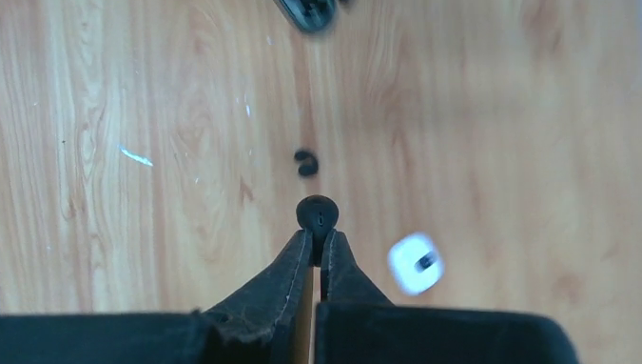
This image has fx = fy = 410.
Q: I need to know which is nearer the camera, the spot at pixel column 470, row 177 or the spot at pixel column 47, row 241.
A: the spot at pixel column 47, row 241
Q: What is the depth value of the spot at pixel column 483, row 1?
A: approximately 450 millimeters
Q: whats closer to the camera the spot at pixel column 502, row 57 or the spot at pixel column 254, row 169
A: the spot at pixel column 254, row 169
Q: From this vantage point, how far off is the spot at pixel column 328, row 273?
A: approximately 101 millimeters
Q: distance camera the spot at pixel column 488, row 64
A: approximately 446 millimeters
